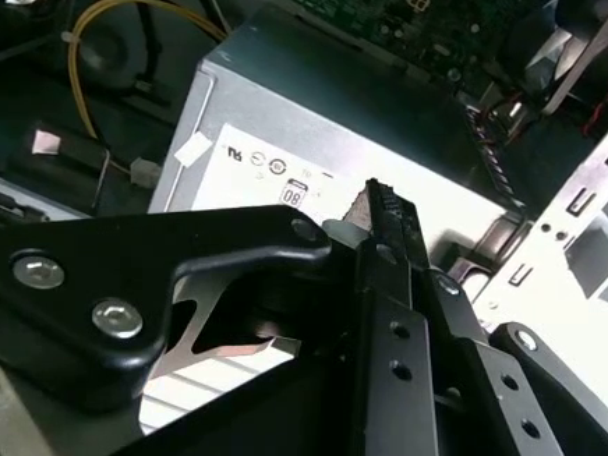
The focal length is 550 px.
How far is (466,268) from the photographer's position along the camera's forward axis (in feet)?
0.730

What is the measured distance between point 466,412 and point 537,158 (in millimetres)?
183

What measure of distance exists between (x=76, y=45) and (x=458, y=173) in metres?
0.207

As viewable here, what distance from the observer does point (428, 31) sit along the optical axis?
31.9 cm

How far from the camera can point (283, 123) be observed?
21.0 cm

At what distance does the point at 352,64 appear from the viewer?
0.978 ft

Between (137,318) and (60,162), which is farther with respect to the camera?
(60,162)

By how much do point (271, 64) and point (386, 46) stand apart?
0.397ft

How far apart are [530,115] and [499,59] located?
33 mm

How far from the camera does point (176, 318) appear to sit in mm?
98

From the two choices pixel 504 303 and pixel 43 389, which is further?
pixel 504 303

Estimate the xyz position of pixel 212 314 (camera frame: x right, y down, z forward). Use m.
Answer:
(-0.018, 0.017, 0.110)

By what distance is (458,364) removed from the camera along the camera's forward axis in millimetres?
98

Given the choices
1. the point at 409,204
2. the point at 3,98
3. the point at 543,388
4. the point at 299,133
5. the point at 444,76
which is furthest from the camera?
the point at 444,76

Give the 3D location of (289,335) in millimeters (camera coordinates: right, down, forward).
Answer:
(-3, 22, 115)

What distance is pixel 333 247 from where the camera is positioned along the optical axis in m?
0.125

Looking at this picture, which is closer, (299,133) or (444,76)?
(299,133)

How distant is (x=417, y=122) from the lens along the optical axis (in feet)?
0.859

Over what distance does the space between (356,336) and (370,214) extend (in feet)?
0.200

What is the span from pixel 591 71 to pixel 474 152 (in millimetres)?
78

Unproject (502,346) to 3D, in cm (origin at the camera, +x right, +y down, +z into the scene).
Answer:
(4.2, 2.5, 11.3)

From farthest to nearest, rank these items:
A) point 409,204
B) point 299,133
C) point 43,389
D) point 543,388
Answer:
point 299,133 → point 409,204 → point 543,388 → point 43,389

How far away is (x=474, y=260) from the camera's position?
0.734 ft
